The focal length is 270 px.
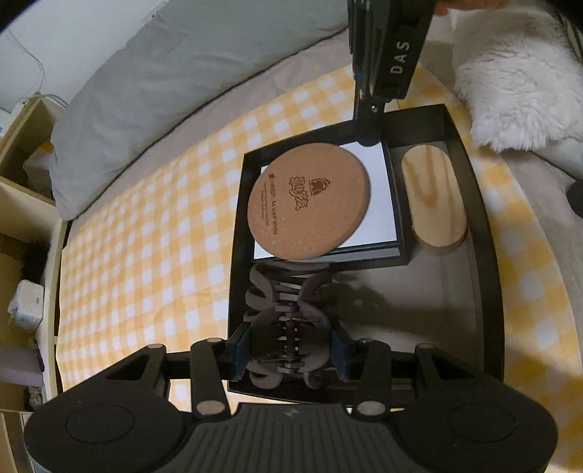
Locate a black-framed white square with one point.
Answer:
(383, 203)

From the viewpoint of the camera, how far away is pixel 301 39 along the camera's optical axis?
1.033ft

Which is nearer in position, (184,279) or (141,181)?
(184,279)

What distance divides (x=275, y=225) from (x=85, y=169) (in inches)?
19.71

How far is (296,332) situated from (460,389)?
8.9 cm

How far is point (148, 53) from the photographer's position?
346mm

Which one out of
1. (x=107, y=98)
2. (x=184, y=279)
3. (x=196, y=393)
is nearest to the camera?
(x=196, y=393)

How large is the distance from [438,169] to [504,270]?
0.312ft

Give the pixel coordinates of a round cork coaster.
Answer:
(310, 202)

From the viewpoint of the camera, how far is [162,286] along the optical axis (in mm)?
312

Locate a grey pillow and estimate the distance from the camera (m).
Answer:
[175,84], 0.348 m

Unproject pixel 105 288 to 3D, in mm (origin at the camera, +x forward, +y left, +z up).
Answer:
(365, 301, -38)

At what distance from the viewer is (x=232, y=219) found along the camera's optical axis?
0.970 ft

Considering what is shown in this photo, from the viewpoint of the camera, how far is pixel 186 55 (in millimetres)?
331

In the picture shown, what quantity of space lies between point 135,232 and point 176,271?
134 mm

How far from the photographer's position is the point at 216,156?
33.7cm

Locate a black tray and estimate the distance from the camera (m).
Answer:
[484, 233], 0.133 m

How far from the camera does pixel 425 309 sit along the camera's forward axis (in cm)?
18.3

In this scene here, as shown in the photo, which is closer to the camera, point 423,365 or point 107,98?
point 423,365

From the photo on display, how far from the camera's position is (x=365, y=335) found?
19.9cm

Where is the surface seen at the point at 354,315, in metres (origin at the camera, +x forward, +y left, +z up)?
(0.207, -0.050, -0.039)
